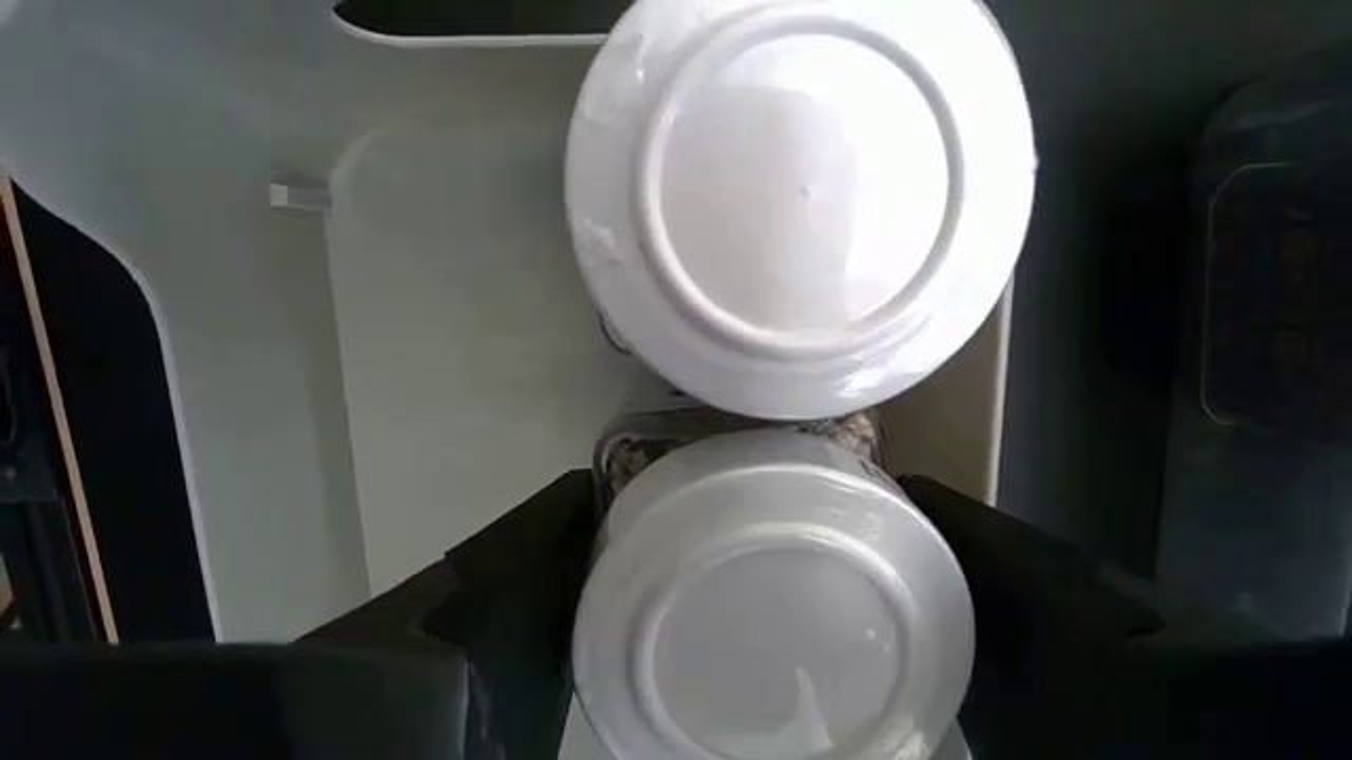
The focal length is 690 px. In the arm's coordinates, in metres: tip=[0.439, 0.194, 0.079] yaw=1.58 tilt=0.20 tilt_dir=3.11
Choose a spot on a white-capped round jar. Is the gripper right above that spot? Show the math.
White-capped round jar: at (772, 636)
Going straight down, the gripper lands at: (751, 503)
Error right in the image ≈ -0.001 m
Error up in the image ≈ -0.004 m
Image right, in the arm's axes = (cos(yaw), sin(yaw)) = (cos(1.58), sin(1.58)) = (-0.009, 1.000)
Image up, in the arm's axes = (-sin(yaw), cos(yaw)) = (-1.000, -0.009)
Move = error right × image right + error up × image up = -0.001 × (-0.009, 1.000) + (-0.004) × (-1.000, -0.009) = (0.004, -0.001) m
Target = tip + move = (0.439, 0.194) + (0.004, -0.001) = (0.443, 0.193) m
Distance to move = √(0.004² + (-0.001)²) = 0.004 m
Lined up (within 0.02 m)? 0.004 < 0.02, so yes
